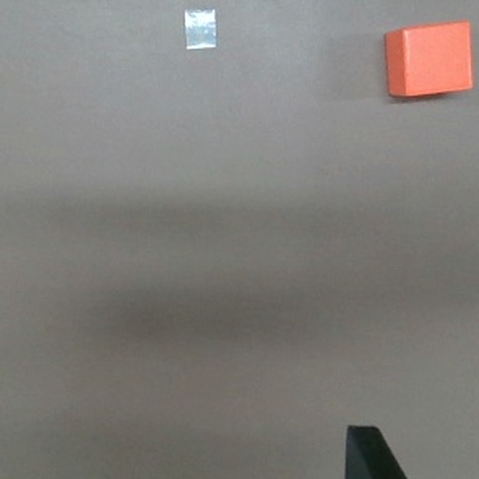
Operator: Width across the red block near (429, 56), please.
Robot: 6.0cm
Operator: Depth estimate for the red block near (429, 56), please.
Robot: 45.4cm
